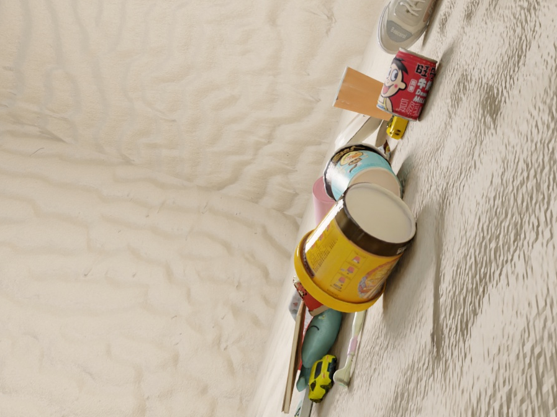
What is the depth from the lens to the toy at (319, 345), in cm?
92.3
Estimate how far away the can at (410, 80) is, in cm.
84.1
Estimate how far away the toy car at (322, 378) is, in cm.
86.2
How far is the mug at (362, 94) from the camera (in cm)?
105.5
